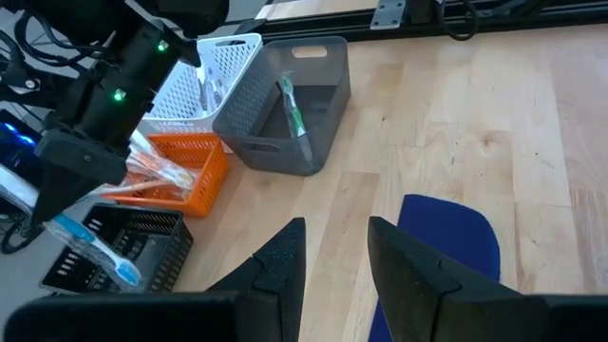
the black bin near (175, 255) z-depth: 35.7 centimeters
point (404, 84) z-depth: 45.1 centimeters
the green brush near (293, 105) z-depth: 46.8 centimeters
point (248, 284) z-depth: 6.1 centimeters
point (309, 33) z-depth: 58.1 centimeters
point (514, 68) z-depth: 40.9 centimeters
